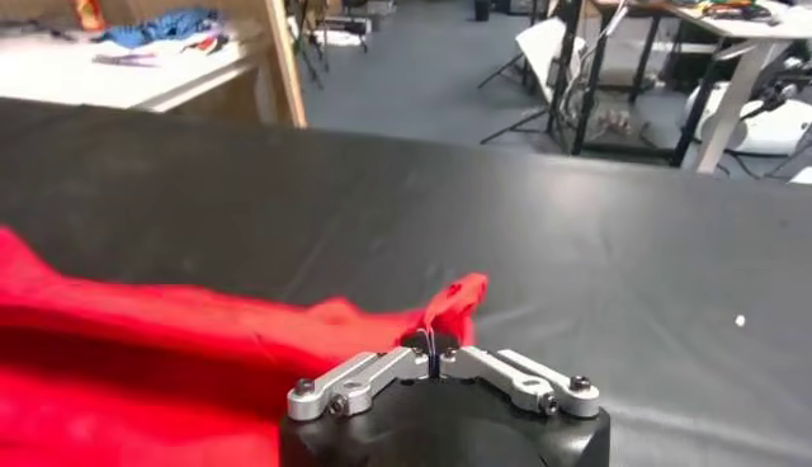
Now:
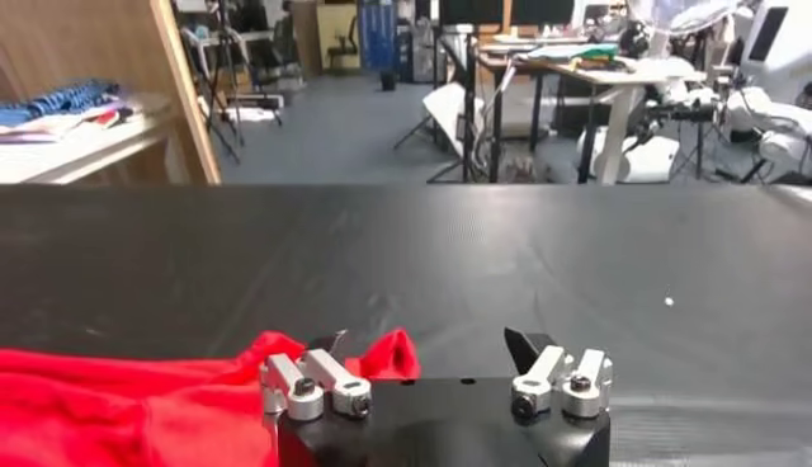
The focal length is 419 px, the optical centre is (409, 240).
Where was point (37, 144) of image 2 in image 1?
[148, 67]
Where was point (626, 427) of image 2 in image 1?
[654, 446]
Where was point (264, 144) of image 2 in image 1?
[348, 71]
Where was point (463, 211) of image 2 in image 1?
[534, 185]
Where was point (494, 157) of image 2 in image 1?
[585, 109]
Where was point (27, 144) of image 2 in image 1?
[140, 67]
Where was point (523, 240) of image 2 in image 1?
[593, 227]
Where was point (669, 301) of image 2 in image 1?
[739, 320]
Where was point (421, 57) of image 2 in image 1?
out of view
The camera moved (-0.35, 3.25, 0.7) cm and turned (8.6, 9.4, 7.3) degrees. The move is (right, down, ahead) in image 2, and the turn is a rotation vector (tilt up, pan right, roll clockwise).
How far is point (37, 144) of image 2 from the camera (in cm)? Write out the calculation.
Same point in image 1: (148, 67)
Lens distortion: small
Corrected for the turn = (148, 67) rotated by (-8.6, -9.4, -7.3) degrees = (38, 161)
Shift in y = 161 − 144 = 17 px
Pixels from centre = 161 − 240 = -79 px
Depth = (focal length × move down − pixels from centre × move ahead) / shift = (419 × 3.25 − (-79) × 0.7) / 17 = (1361.75 − (-55.3)) / 17 = 1417.05 / 17 = 83.4 cm
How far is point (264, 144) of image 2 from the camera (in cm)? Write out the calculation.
Same point in image 1: (348, 71)
Lens distortion: small
Corrected for the turn = (348, 71) rotated by (-8.6, -9.4, -7.3) degrees = (263, 148)
Shift in y = 148 − 144 = 4 px, too small to triangulate
Estimated depth ≈ 361.6 cm
